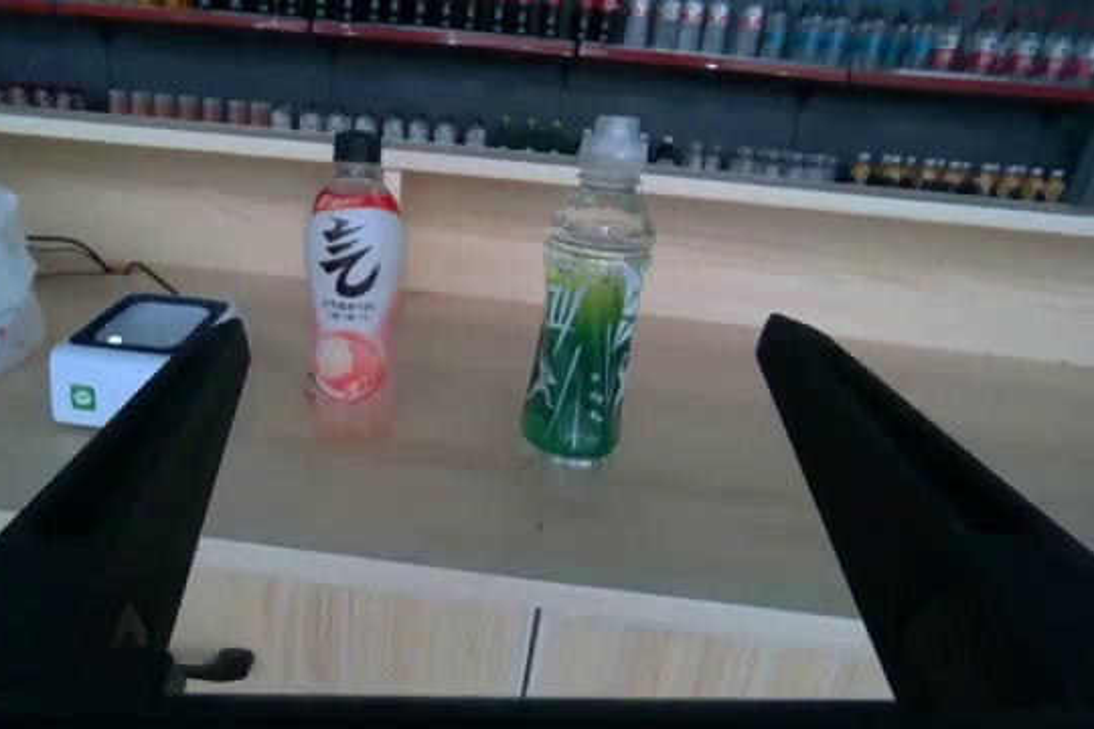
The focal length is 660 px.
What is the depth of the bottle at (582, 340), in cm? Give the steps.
True span ≈ 23.8 cm
Edge pixels: (560, 474), (621, 119)
Apparent span = sqrt((621 - 560)^2 + (474 - 119)^2) = 360 px
Distance from the camera = focal length * true span / apparent span = 660 * 23.8 / 360 = 43.6 cm
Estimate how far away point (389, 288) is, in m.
0.434
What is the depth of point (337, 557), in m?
0.367
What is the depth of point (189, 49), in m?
2.100
